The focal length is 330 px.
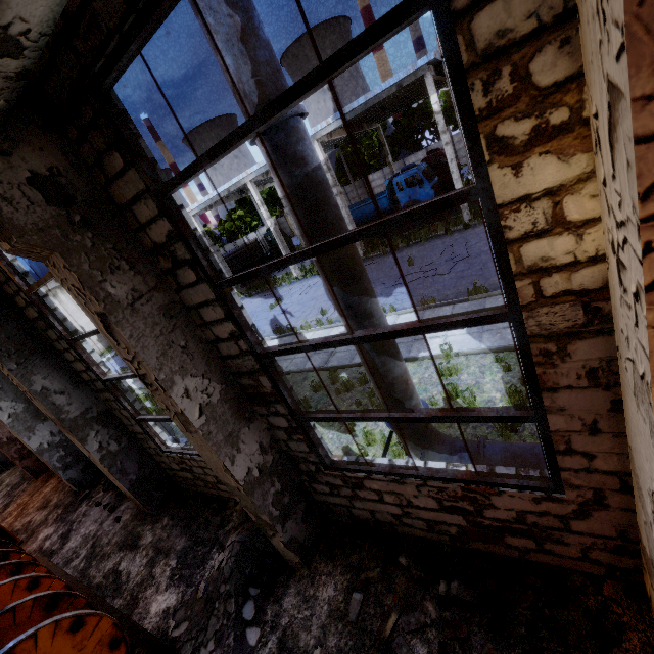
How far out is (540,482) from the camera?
331 cm

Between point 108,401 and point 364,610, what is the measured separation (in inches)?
243

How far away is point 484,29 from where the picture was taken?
1701mm

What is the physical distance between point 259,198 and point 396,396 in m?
22.5

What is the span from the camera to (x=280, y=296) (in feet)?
73.9

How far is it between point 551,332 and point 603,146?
1.27 meters

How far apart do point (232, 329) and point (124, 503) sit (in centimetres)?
776

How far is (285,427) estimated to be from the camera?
4609 millimetres

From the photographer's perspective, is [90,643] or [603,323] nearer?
[603,323]

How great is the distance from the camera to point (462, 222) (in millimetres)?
19312

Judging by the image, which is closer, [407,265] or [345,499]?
[345,499]

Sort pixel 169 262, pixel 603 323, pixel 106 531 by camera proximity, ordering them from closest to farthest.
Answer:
1. pixel 603 323
2. pixel 169 262
3. pixel 106 531

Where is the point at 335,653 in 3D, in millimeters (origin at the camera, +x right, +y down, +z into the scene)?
(107, 4025, 4031)

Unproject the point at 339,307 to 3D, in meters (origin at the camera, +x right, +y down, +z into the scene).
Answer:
(0.17, -0.26, 4.34)

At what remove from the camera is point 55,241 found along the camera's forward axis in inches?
121

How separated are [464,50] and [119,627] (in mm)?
7165

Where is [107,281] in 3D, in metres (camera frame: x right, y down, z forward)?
(-2.27, -0.47, 3.39)

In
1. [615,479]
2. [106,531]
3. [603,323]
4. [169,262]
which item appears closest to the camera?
[603,323]

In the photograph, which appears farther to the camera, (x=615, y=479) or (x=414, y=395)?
(x=414, y=395)

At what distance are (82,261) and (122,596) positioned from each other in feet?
22.2

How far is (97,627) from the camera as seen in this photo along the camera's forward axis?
426 cm

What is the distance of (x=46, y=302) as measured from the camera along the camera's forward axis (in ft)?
19.9

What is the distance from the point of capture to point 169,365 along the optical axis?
12.4ft
